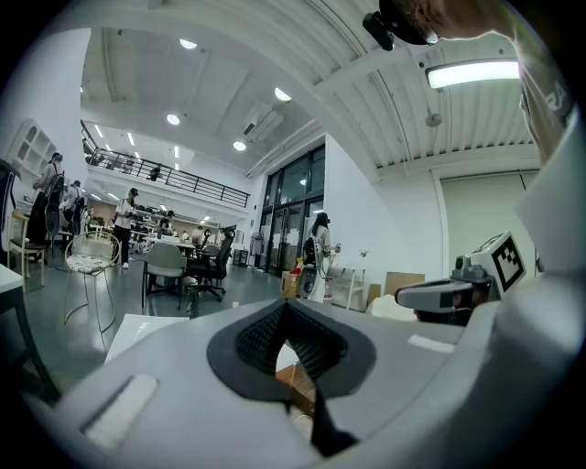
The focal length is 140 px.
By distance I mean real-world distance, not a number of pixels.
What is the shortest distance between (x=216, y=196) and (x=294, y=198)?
3754 millimetres

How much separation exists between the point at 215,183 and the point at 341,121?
6064 mm

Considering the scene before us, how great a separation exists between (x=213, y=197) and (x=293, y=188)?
3573mm

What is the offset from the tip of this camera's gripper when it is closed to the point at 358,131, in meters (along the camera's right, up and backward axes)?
(0.967, 1.538, -1.543)

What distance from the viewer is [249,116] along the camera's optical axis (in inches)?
152.49

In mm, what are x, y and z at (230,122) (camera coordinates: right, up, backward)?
(-2407, 4297, -4287)

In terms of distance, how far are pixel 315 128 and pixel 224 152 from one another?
434.3cm

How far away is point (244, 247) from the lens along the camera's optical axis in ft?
20.024

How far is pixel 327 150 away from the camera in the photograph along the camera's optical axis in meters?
3.579

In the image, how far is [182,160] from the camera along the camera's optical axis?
5.367m

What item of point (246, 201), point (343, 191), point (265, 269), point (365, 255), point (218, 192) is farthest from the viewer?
point (246, 201)

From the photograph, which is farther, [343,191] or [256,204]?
[256,204]

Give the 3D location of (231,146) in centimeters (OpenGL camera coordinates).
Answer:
(-278.5, 395.5, -543.9)

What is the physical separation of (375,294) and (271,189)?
557.2 cm

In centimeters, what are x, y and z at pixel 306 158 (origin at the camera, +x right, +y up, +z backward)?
(52.9, 274.2, -478.9)

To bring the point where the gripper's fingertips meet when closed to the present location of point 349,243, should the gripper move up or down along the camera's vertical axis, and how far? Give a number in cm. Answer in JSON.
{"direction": "down", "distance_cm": 17.1}

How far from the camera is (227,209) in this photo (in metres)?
5.960

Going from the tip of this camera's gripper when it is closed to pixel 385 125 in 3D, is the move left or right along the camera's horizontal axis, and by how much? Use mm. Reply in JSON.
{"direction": "right", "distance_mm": 1296}

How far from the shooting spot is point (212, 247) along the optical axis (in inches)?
128.43

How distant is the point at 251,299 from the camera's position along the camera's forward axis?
7.122 ft

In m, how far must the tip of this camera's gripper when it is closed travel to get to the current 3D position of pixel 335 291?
2.814

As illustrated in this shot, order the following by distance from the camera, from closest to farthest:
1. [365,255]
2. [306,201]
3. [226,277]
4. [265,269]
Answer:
1. [365,255]
2. [226,277]
3. [306,201]
4. [265,269]

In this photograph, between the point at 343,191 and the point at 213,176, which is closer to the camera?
the point at 343,191

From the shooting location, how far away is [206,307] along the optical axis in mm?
1548

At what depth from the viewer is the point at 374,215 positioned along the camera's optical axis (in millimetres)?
2444

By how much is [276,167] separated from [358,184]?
4.013 meters
